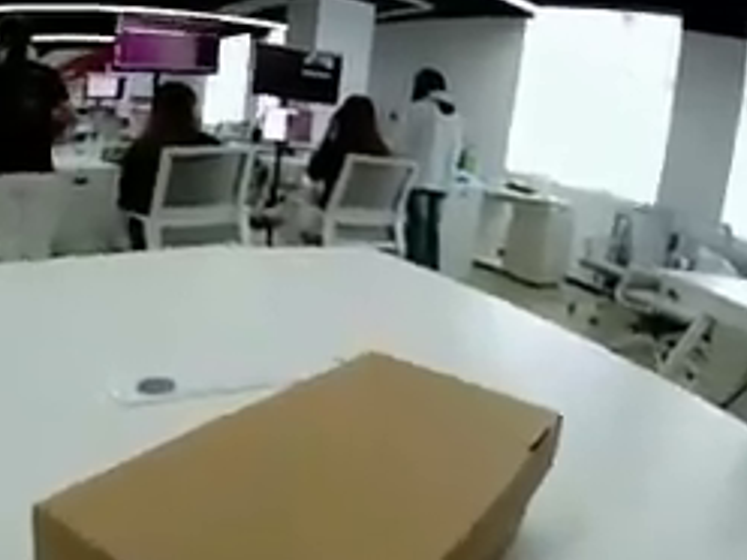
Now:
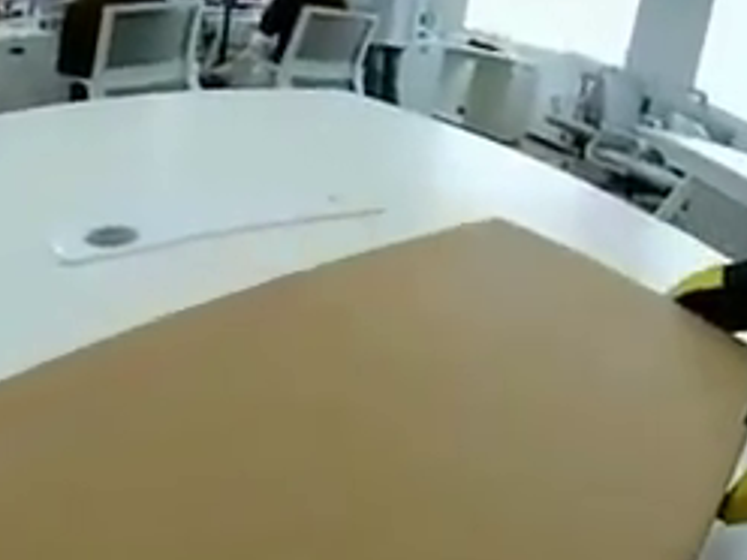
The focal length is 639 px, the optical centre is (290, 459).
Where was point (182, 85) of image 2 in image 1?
[232, 230]
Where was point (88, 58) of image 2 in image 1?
[147, 196]
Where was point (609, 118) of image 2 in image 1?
[637, 259]
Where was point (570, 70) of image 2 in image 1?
[603, 210]
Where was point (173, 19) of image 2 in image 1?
[226, 162]
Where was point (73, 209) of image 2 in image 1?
[125, 356]
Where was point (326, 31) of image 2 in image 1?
[369, 179]
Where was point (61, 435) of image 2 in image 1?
[115, 510]
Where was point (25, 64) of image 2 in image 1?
[88, 195]
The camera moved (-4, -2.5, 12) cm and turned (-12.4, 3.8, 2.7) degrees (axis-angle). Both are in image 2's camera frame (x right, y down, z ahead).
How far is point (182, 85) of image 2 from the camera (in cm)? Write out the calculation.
Match in image 1: (232, 230)
Lens distortion: too large to triangulate
Depth ≈ 241.6 cm
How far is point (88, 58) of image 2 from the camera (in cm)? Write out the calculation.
Match in image 1: (147, 196)
Lens distortion: too large to triangulate
Depth ≈ 207.1 cm
